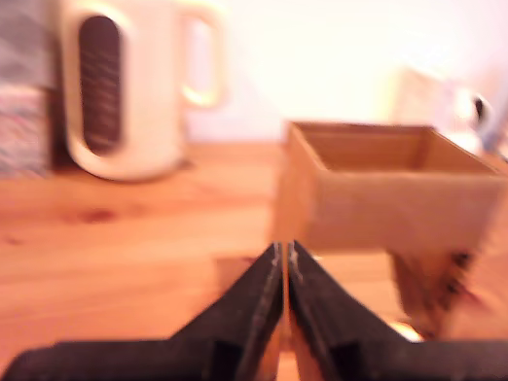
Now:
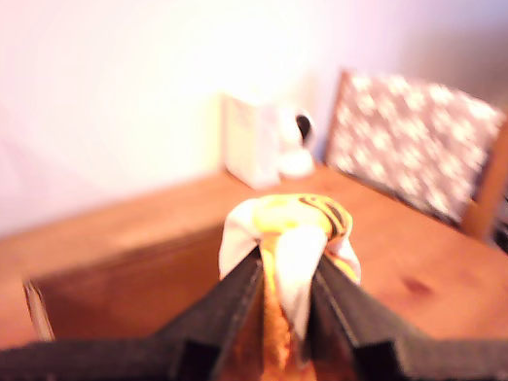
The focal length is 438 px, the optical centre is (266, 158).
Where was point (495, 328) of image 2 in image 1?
out of view
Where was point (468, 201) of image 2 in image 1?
out of view
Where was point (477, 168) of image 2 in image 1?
out of view
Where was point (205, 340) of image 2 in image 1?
on the gripper
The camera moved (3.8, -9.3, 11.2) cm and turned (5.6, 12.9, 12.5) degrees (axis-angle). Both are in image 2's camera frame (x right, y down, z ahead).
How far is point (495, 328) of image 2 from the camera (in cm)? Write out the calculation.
Match in image 1: out of view, so can't triangulate
Estimated depth ≈ 46.6 cm
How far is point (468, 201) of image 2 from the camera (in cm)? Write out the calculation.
Match in image 1: out of view, so can't triangulate
Estimated depth ≈ 64.9 cm
